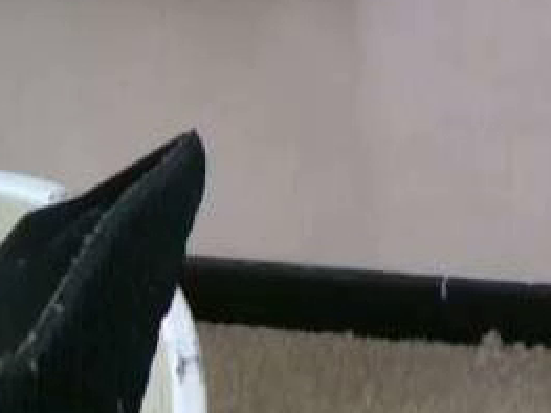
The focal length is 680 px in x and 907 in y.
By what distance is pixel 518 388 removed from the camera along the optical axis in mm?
555

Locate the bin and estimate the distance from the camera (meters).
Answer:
(185, 407), 0.207 meters

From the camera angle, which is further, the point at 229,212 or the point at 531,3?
the point at 229,212

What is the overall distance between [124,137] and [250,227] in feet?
0.381

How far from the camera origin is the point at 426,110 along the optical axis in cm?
52.4

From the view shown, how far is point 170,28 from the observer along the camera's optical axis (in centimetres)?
54.4

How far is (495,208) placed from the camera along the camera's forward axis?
1.796 ft

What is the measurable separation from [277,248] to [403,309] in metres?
0.117

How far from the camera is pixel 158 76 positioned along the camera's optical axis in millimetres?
565

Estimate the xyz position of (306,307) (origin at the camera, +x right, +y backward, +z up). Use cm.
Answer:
(3.0, -62.1, -6.6)

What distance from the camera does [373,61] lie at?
0.517 m

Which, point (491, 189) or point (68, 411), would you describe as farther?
point (491, 189)

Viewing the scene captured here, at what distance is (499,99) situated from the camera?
19.90 inches

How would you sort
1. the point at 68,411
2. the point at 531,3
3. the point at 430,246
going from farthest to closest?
the point at 430,246 → the point at 531,3 → the point at 68,411

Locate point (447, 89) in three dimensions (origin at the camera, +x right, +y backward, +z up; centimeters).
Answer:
(13.2, -51.2, 6.8)

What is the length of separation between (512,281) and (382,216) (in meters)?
0.123

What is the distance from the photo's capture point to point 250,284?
0.628 meters

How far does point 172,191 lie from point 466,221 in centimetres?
48.3
